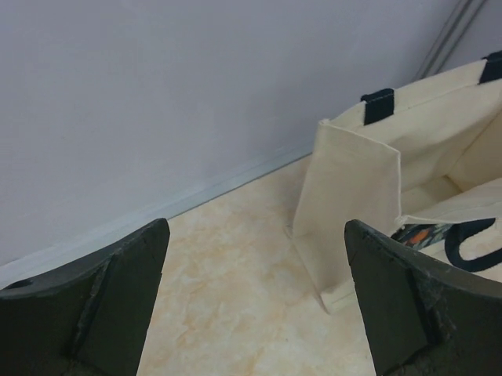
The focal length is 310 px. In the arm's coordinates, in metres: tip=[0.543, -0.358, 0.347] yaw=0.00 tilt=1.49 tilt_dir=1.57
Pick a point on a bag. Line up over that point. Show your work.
Bag: at (406, 164)
Spot straight below the gripper: (251, 340)
Offset right in the picture ≈ 0.223 m
Offset up in the picture ≈ 0.217 m
Picture right, in the arm's axes = (cos(yaw), sin(yaw)) = (cos(0.00), sin(0.00)) = (1.000, 0.000)
Picture up, in the arm's axes = (-sin(yaw), cos(yaw)) = (0.000, 1.000)
Move = offset right × picture right + offset up × picture up = 0.223 × (1.000, 0.000) + 0.217 × (0.000, 1.000) = (0.223, 0.217) m
New position = tip + move = (0.543, -0.358) + (0.223, 0.217) = (0.766, -0.141) m
Distance to move = √(0.223² + 0.217²) = 0.311 m
Lined up before the move (within 0.02 m)? 0.311 ≥ 0.02, so no
